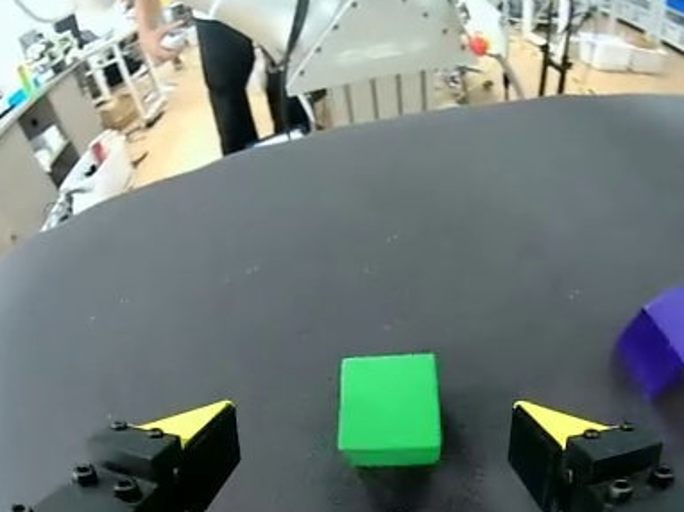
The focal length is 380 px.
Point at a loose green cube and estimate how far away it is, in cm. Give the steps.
Position in the image: (391, 407)
Edge pixels: (338, 412), (440, 409)
Span in pixels = sqrt((440 - 338)^2 + (412 - 409)^2) = 102 px
True span: about 3.0 cm
Distance from the camera = focal length * true span / span in pixels = 380 * 3.0 / 102 = 11.2 cm
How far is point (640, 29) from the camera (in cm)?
298.8
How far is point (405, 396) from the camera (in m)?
0.107
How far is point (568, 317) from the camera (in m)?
0.152
